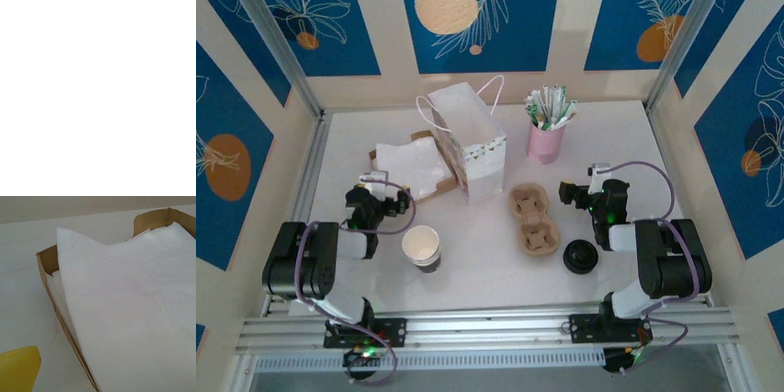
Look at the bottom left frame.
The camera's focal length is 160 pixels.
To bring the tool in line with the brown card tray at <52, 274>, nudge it left.
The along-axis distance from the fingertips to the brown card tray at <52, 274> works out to 12.0 cm.
